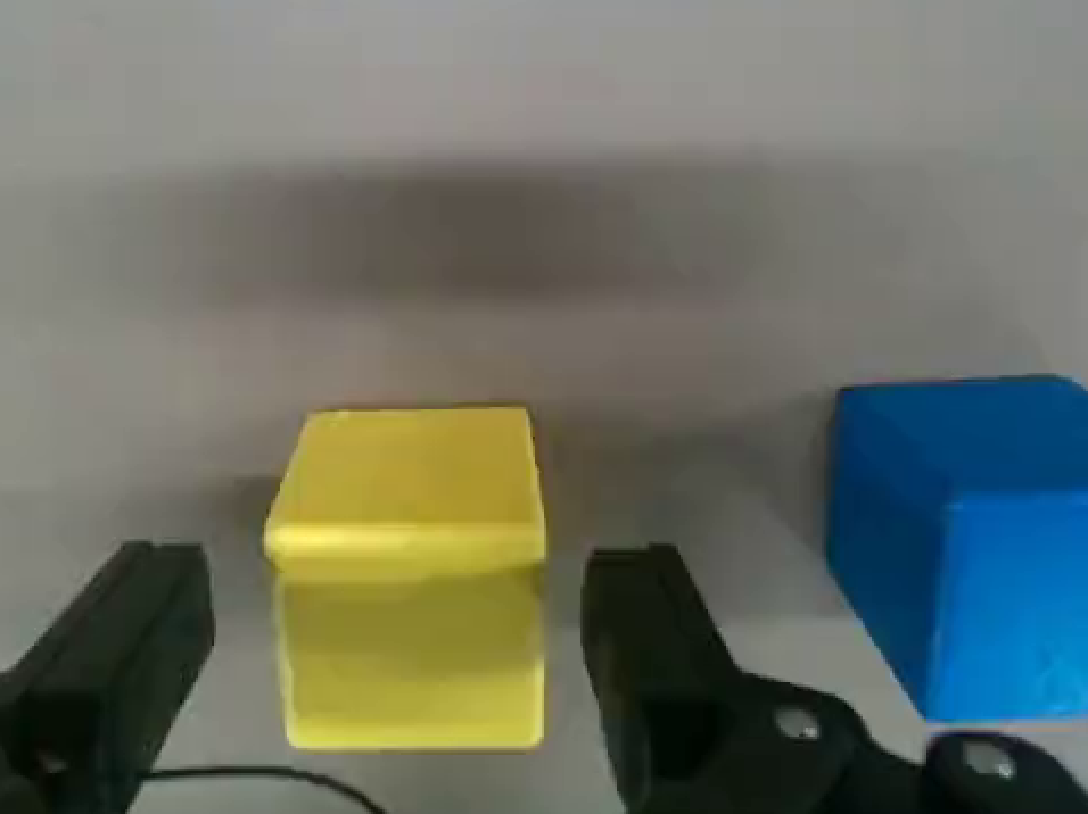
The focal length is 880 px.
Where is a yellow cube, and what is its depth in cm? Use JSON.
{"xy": [404, 530], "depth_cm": 15.0}
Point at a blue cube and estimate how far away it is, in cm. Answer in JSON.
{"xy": [1007, 510], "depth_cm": 14.9}
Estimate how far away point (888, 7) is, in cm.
17.0
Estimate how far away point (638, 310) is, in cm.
18.8
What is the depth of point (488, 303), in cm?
18.7
